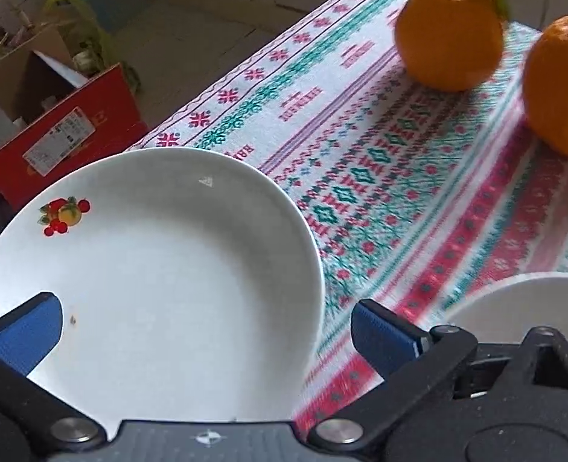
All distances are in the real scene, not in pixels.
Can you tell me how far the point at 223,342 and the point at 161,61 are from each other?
50.00 inches

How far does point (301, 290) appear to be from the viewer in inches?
7.40

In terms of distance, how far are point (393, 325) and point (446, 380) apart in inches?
1.31

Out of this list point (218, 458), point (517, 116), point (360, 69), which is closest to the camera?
point (218, 458)

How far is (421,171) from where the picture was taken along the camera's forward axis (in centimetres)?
25.7

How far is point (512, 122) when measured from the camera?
274 mm

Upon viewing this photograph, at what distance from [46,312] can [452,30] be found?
0.860 ft

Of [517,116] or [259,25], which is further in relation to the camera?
[259,25]

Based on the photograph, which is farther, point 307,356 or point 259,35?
point 259,35

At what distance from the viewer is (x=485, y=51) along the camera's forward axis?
0.821 feet

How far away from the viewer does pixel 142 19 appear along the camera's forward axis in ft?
4.73

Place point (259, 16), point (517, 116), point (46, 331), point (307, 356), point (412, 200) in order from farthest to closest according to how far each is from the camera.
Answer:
point (259, 16) > point (517, 116) > point (412, 200) > point (307, 356) > point (46, 331)

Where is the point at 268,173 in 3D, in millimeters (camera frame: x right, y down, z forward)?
(-9, -34, 267)

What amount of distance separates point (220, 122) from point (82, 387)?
7.38 inches

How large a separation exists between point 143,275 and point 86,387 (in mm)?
67

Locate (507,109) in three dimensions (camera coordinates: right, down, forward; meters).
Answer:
(0.160, -0.080, 0.280)

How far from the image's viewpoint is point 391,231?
0.24 m

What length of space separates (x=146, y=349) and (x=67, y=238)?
81 millimetres

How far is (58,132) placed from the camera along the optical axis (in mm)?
682

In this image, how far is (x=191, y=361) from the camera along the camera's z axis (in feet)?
0.67

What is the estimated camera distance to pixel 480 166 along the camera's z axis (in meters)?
0.26

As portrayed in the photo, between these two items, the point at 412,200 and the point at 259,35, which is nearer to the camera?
the point at 412,200

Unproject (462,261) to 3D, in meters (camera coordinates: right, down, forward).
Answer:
(0.095, 0.017, 0.225)
